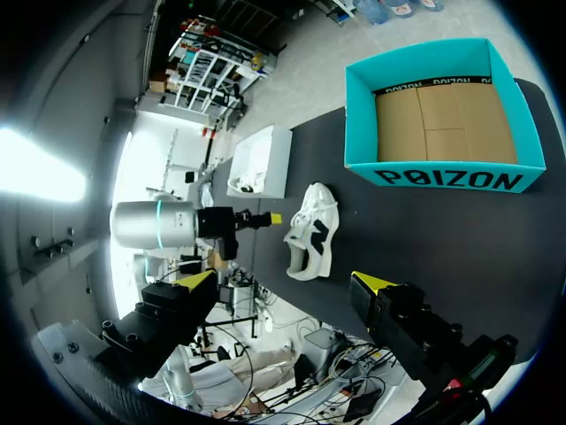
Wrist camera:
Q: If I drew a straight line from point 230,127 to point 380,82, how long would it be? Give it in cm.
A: 396.8 cm
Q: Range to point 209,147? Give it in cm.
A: 490.4 cm
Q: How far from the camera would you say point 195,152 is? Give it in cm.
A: 468.8 cm
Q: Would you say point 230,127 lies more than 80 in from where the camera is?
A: yes
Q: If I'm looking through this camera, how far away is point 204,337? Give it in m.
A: 1.621 m
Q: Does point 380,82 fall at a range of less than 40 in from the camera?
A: yes
